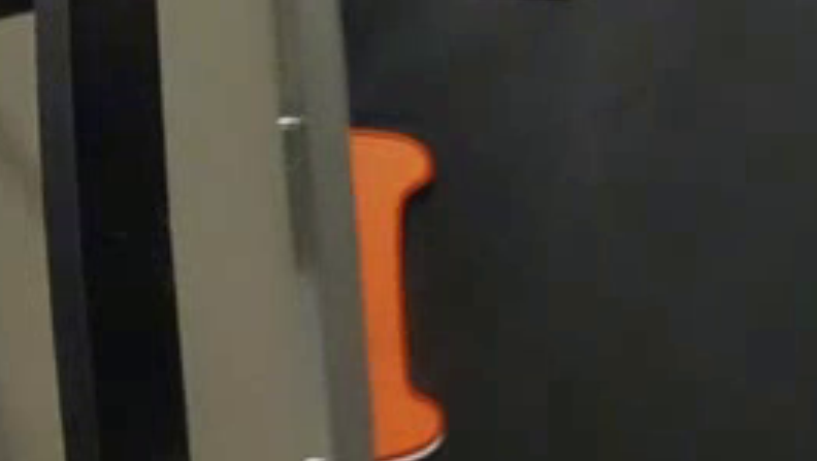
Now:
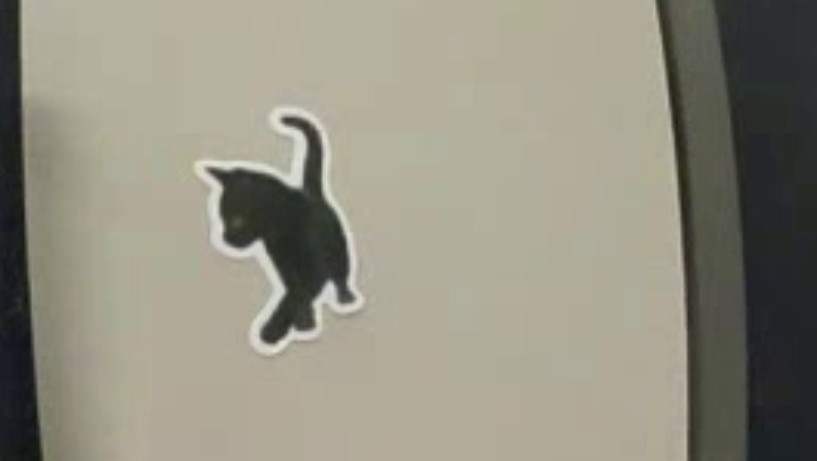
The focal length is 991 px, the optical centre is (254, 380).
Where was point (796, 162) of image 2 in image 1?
[557, 165]
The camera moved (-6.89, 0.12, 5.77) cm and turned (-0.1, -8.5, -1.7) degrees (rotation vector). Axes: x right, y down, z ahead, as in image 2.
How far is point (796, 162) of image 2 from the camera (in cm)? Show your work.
In image 1: (557, 165)
Lens distortion: too large to triangulate
Estimated depth ~ 81.2 cm
